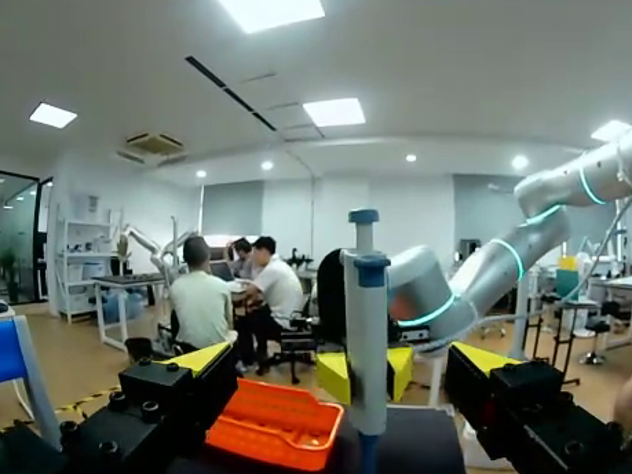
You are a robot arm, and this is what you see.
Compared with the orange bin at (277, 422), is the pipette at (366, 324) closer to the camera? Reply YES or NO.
YES
